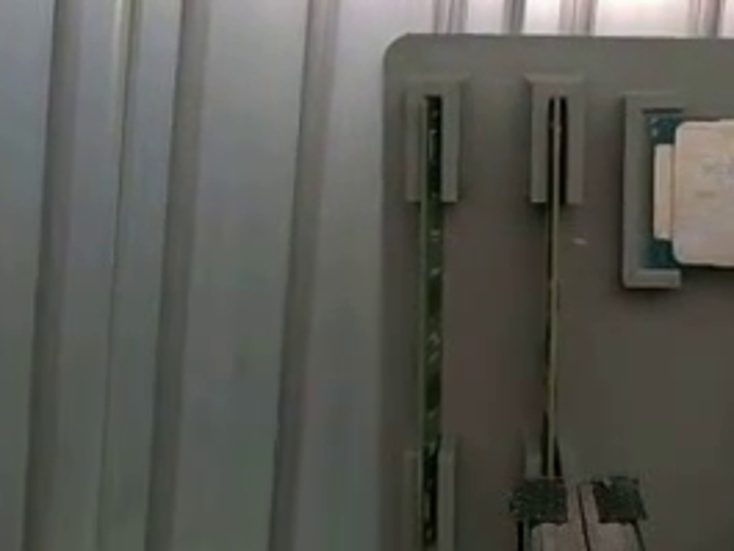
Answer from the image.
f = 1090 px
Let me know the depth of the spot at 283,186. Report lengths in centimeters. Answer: 34.8 centimeters
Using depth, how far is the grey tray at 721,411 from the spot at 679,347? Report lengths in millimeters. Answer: 24 millimeters
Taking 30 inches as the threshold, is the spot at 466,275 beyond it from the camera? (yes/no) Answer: No
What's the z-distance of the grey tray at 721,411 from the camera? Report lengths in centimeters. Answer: 33.4 centimeters
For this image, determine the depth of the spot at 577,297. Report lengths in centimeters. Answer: 33.3 centimeters
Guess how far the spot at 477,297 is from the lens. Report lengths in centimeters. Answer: 33.6 centimeters
